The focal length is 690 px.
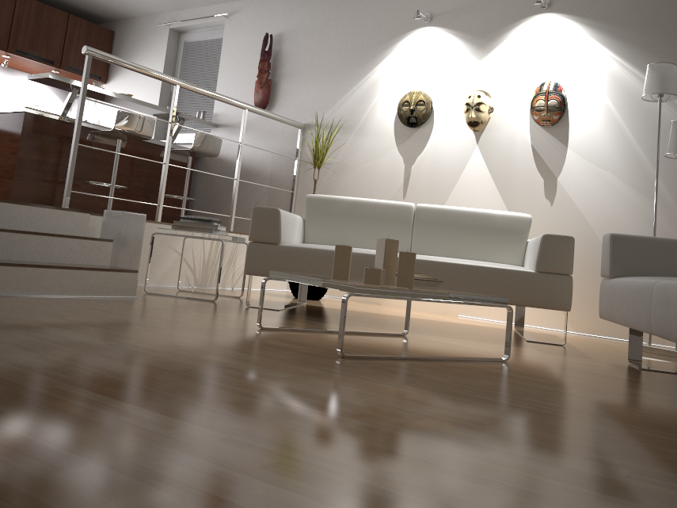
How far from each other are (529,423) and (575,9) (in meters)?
4.04

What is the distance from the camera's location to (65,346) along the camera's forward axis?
2.05 m

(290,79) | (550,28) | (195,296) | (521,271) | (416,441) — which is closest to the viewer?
(416,441)

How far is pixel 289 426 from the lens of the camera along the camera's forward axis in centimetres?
142

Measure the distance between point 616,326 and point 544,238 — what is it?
4.31 feet

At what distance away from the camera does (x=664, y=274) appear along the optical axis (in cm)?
308

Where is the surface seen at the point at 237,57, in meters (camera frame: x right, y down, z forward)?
(-1.00, -1.95, 6.71)

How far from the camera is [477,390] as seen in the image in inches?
82.4

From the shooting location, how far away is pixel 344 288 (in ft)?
8.25

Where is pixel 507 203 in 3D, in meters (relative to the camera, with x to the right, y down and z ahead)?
(1.24, -0.37, 5.08)

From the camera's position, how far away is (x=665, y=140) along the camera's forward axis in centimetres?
451

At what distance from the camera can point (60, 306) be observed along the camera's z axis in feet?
10.0

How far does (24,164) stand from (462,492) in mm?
5103

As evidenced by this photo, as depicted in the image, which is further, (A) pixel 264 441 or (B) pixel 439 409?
(B) pixel 439 409

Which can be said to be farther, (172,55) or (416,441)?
(172,55)

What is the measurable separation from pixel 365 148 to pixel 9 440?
4873 millimetres

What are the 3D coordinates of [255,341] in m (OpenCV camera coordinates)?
(-0.31, 0.32, 2.61)

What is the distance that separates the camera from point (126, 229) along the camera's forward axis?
4.29 m

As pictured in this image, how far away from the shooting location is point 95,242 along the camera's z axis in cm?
390

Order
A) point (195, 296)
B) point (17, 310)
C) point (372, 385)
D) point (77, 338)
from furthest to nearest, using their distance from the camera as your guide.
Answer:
point (195, 296)
point (17, 310)
point (77, 338)
point (372, 385)

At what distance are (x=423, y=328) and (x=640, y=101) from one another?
7.29 feet

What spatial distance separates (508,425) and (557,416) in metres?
0.24

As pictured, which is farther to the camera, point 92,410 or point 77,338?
point 77,338
